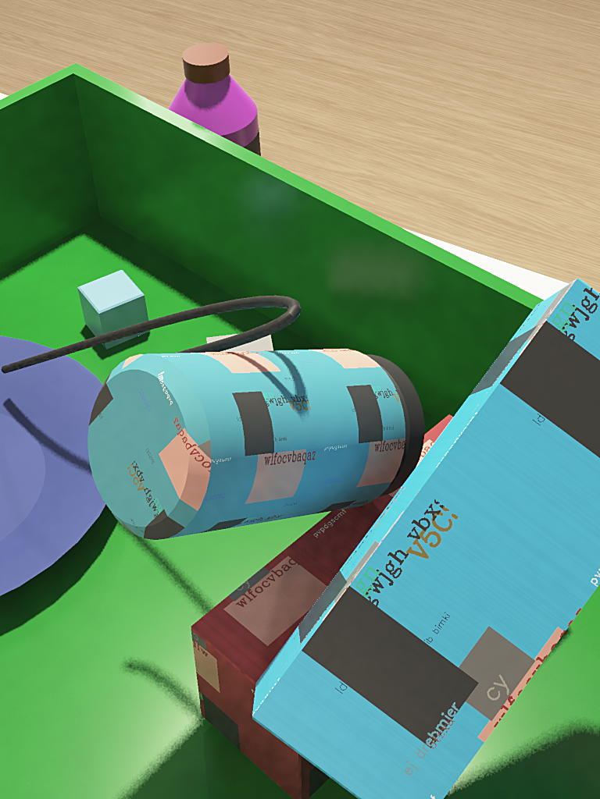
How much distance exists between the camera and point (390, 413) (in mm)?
559

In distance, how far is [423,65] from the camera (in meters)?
2.59

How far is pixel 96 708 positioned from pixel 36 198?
0.40 metres

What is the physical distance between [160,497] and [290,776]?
15.9 centimetres

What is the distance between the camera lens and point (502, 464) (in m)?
0.46

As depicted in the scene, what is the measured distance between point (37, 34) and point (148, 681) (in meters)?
2.39

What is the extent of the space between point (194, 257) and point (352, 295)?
154mm

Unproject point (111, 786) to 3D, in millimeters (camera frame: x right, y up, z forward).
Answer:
(-88, -181, 589)

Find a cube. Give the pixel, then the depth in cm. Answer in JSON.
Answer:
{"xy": [112, 306], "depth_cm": 79.7}

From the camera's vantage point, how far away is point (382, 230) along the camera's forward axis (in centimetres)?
70.0

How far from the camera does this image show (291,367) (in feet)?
1.75

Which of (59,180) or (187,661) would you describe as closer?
(187,661)

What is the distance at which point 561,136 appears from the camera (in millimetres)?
2371

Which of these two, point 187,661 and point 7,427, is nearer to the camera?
point 187,661

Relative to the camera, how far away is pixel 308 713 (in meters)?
0.46

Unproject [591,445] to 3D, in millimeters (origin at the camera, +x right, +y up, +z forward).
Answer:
(107, -17, 464)

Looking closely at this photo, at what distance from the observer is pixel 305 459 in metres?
0.52

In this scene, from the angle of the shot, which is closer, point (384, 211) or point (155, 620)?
point (155, 620)
